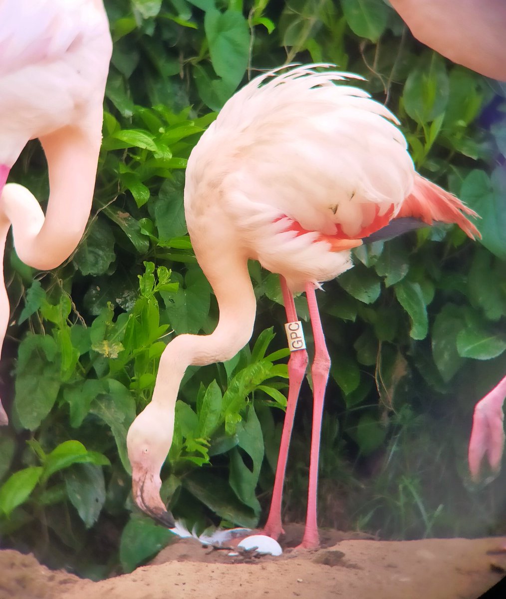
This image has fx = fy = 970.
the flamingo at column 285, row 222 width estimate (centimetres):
50
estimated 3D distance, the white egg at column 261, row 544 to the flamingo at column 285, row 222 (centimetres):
56
